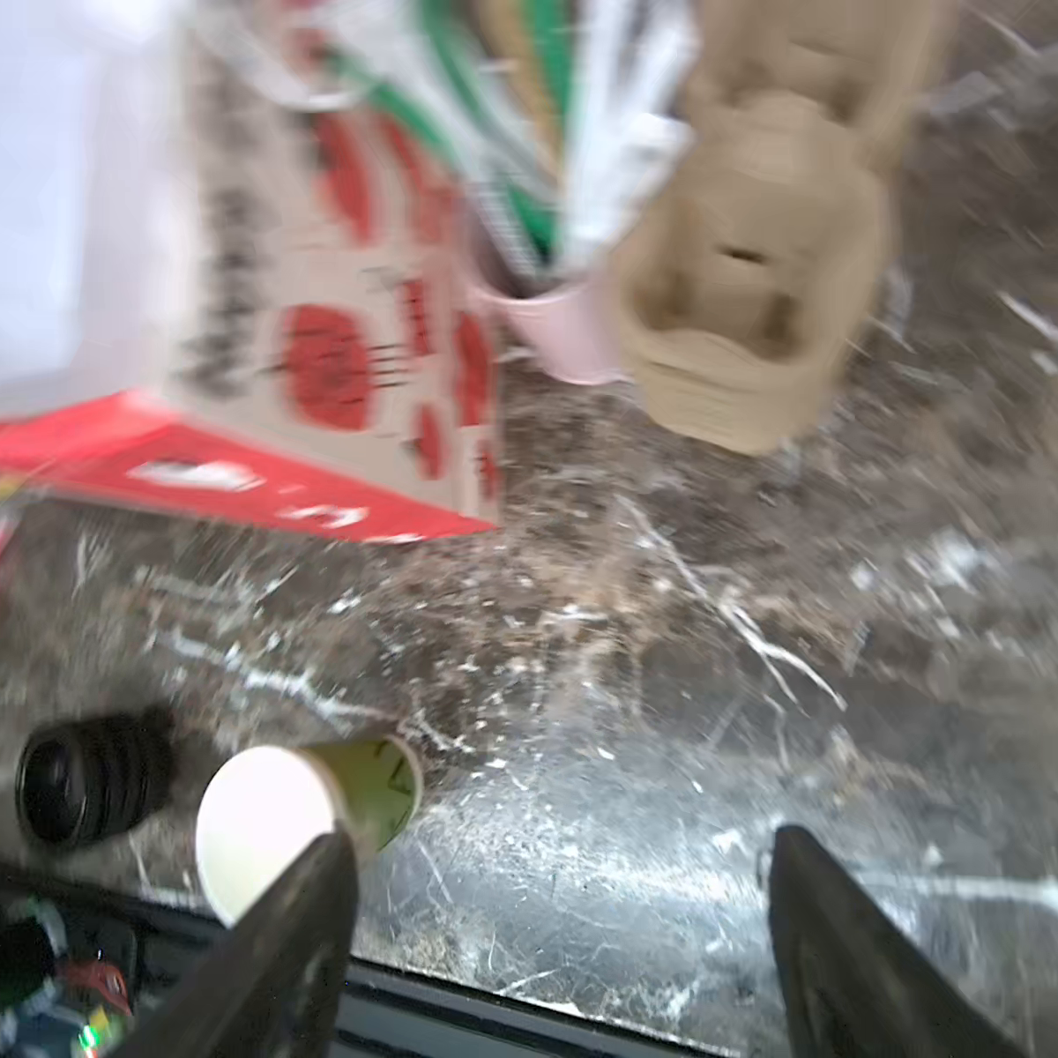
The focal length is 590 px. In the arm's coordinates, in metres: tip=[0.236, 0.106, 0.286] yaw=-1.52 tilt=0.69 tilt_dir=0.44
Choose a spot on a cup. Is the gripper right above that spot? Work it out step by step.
Cup: at (278, 795)
Going straight down, the gripper lands at: (701, 695)
Offset right in the image: about -0.207 m
Offset up in the image: about -0.046 m
Image right, in the arm's axes = (cos(yaw), sin(yaw)) = (cos(-1.52), sin(-1.52)) = (0.051, -0.999)
Image up, in the arm's axes = (-sin(yaw), cos(yaw)) = (0.999, 0.051)
Move = offset right * image right + offset up * image up = -0.207 * (0.051, -0.999) + (-0.046) * (0.999, 0.051) = (-0.057, 0.204) m
Target = tip + move = (0.236, 0.106) + (-0.057, 0.204) = (0.179, 0.310) m
Distance to move = sqrt((-0.057)^2 + 0.204^2) = 0.212 m
Lined up (within 0.02 m)? 0.212 >= 0.02, so no
